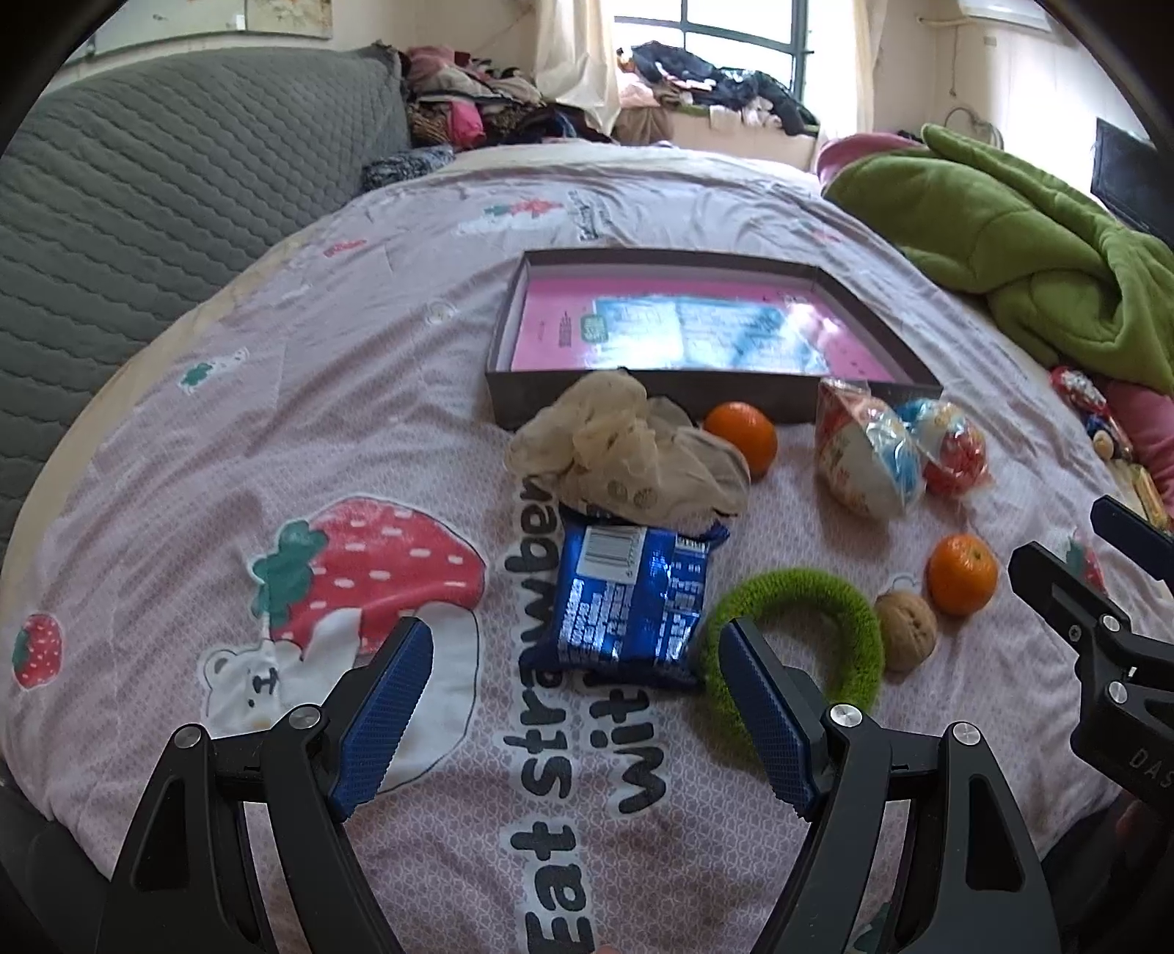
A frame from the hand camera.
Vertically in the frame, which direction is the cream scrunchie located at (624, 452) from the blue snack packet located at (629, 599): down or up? Up
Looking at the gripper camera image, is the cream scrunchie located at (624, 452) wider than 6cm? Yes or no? Yes
